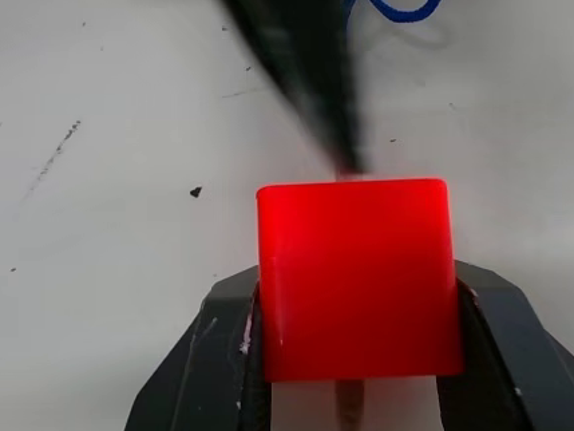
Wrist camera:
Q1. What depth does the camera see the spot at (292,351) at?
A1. Somewhere near 0.075 m.

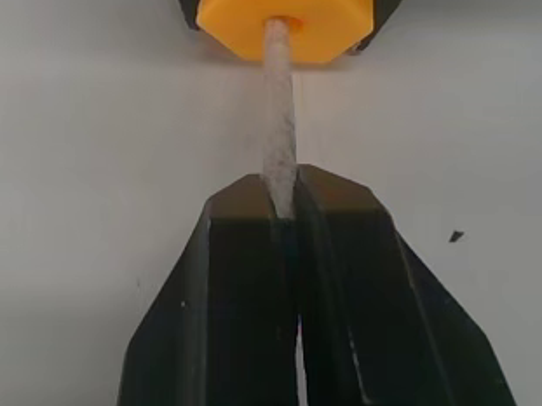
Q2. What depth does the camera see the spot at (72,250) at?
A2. Somewhere near 0.124 m.

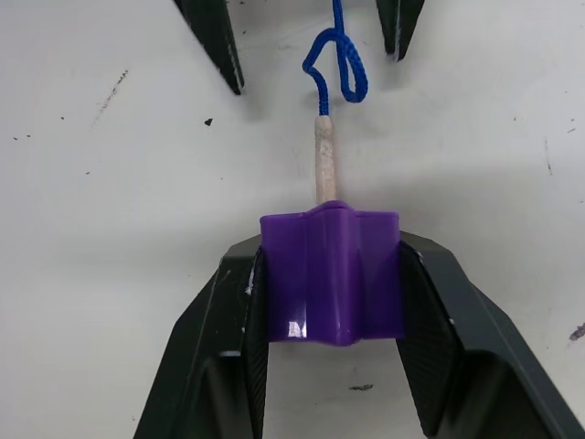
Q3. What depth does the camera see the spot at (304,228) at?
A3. Somewhere near 0.081 m.

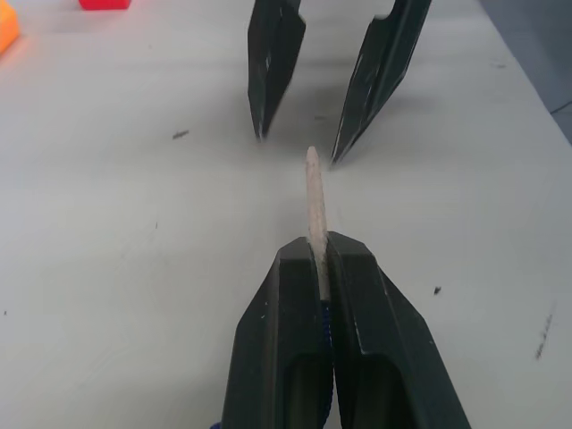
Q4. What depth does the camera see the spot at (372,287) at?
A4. Somewhere near 0.068 m.

